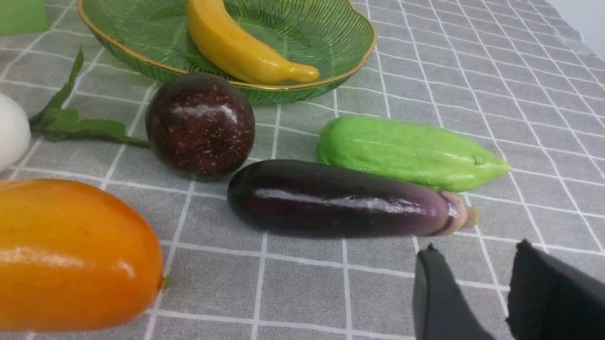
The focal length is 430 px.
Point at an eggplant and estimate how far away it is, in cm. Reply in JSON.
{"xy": [340, 198], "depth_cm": 24.2}
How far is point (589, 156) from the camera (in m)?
0.392
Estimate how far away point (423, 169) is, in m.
0.278
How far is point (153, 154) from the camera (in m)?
0.280
